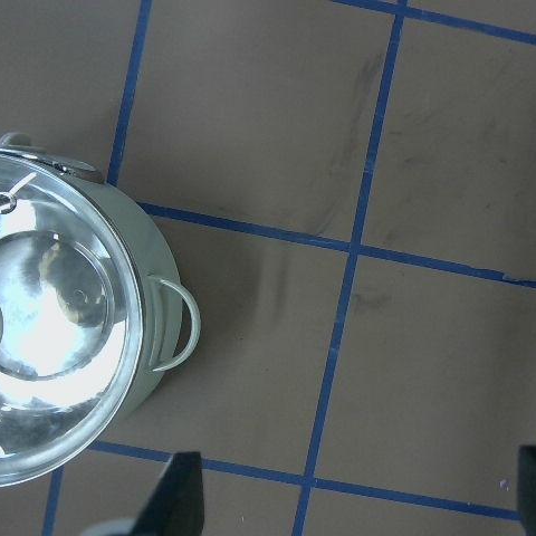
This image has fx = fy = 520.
For a straight-on approach to the pot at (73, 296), shift the end effector 22.7 cm to the left and 0.6 cm up.
As far as I can tell, the pot is 45.2 cm from the camera.
